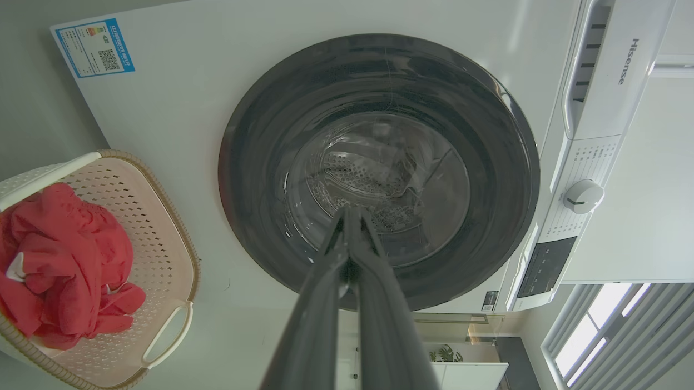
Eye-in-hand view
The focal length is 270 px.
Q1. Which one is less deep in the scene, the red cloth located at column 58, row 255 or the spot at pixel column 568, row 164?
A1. The red cloth located at column 58, row 255.

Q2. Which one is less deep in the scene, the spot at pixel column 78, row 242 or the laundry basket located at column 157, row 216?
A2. The spot at pixel column 78, row 242.

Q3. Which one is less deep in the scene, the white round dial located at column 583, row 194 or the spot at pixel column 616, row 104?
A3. The spot at pixel column 616, row 104.

